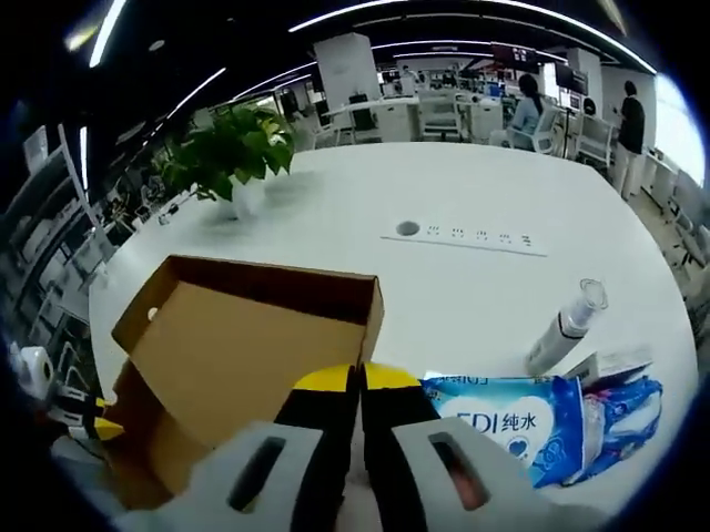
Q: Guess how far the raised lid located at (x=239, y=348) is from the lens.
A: Close to 16.8 centimeters.
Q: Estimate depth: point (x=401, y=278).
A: That's 32.1 centimeters.
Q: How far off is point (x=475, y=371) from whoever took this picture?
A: Looks like 20.2 centimeters.
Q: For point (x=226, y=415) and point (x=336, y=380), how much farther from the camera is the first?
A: Approximately 3.3 centimeters.
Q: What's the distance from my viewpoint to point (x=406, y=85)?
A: Approximately 385.8 centimeters.
